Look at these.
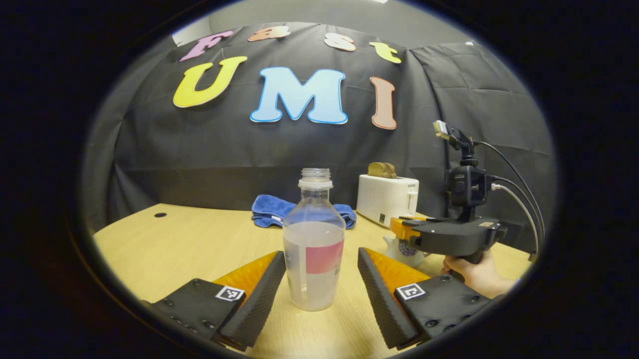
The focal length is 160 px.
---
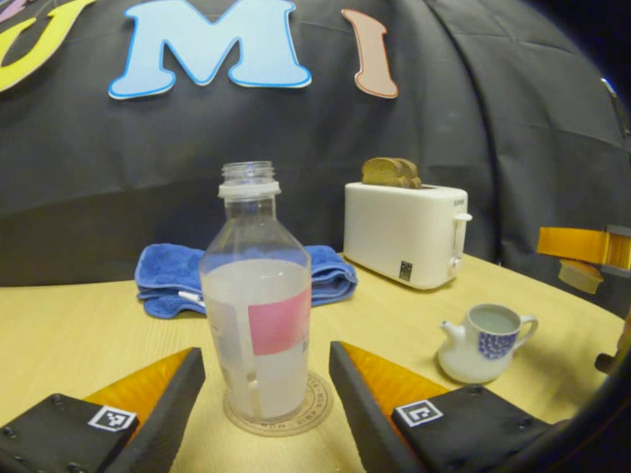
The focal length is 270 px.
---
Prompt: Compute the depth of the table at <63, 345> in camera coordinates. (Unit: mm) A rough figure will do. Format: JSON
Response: {"result_mm": 187}

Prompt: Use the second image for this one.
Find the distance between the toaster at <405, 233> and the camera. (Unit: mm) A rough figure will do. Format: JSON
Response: {"result_mm": 389}

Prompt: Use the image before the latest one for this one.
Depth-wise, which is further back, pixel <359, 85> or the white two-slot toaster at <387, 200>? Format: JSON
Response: {"result": "pixel <359, 85>"}

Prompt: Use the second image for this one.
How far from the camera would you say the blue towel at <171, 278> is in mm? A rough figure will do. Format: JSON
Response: {"result_mm": 324}

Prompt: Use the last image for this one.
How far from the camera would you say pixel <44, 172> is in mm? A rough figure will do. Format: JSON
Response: {"result_mm": 276}

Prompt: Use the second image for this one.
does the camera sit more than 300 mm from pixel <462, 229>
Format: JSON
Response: {"result": true}

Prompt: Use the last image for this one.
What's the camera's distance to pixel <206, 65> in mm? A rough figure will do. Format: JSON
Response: {"result_mm": 359}

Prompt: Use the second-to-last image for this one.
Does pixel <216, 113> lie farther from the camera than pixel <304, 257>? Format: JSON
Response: {"result": true}

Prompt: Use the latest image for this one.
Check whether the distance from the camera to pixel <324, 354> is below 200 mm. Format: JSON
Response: {"result": false}

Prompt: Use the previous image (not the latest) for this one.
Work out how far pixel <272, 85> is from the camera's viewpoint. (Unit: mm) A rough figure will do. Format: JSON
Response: {"result_mm": 513}

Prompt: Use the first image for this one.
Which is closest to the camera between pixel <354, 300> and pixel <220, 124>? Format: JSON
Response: {"result": "pixel <354, 300>"}

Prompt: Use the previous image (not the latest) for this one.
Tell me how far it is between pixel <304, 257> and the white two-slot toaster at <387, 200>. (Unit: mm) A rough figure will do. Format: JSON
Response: {"result_mm": 390}

